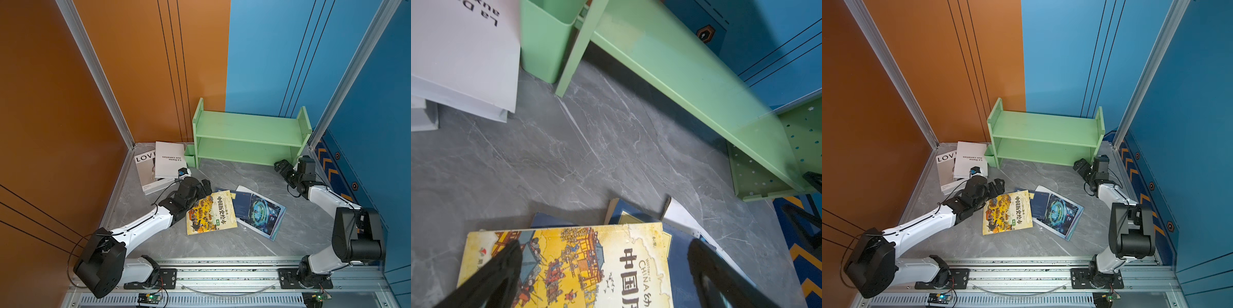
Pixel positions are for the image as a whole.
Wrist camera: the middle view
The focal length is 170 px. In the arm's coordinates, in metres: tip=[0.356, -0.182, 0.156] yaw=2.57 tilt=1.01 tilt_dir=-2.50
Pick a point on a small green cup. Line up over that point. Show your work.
Small green cup: at (547, 40)
Spot straight below the gripper: (549, 246)
Offset right in the image ≈ -0.047 m
Offset up in the image ≈ 0.215 m
Image right, in the arm's axes = (cos(yaw), sin(yaw)) = (cos(2.57), sin(2.57)) = (-0.841, 0.541)
Image up, in the arm's axes = (-sin(yaw), cos(yaw)) = (-0.541, -0.841)
Move = offset right × image right + offset up × image up = -0.047 × (-0.841, 0.541) + 0.215 × (-0.541, -0.841) = (-0.077, -0.206) m
New position = tip + move = (0.356, -0.182) + (-0.077, -0.206) = (0.279, -0.388) m
Length of the move = √((-0.077)² + (-0.206)²) = 0.220 m
Lined up to begin with (within 0.02 m)? 0.220 ≥ 0.02, so no
